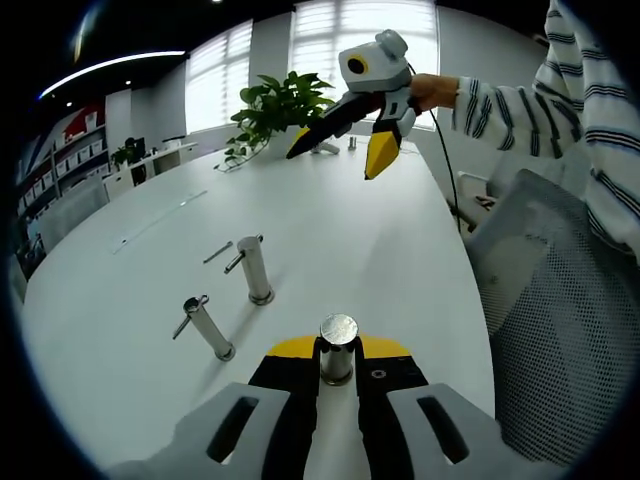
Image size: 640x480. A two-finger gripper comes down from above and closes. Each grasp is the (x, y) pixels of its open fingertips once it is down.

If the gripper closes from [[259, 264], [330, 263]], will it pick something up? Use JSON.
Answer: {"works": false, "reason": "finger_hits_object"}

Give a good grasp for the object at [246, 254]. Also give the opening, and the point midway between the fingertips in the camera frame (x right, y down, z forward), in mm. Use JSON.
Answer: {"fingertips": [[222, 271], [290, 269]], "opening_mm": 65, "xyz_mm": [-71, 23, 178]}

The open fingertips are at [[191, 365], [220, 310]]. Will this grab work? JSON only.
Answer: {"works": true}

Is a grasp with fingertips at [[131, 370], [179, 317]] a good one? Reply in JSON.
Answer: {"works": false, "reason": "misses"}

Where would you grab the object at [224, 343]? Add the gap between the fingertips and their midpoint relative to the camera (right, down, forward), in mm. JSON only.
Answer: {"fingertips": [[170, 351], [241, 318]], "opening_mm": 64, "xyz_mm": [-92, 65, 119]}

